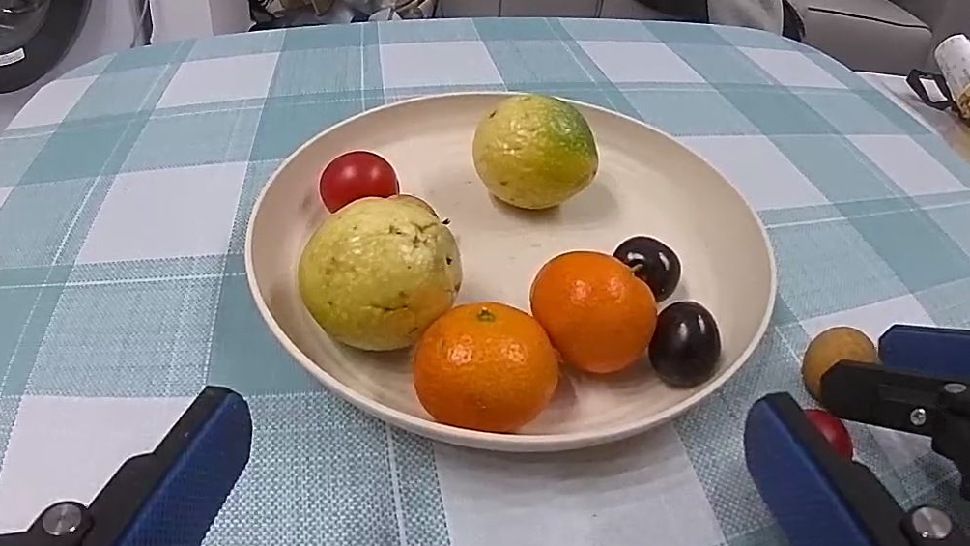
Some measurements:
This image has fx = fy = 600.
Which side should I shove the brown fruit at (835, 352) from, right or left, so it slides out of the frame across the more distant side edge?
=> right
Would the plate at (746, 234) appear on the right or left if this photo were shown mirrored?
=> left
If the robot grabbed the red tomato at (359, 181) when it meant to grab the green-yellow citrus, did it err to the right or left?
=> left
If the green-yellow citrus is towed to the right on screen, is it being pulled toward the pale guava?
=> no
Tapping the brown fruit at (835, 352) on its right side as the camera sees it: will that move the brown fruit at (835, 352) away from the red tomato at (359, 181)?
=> no
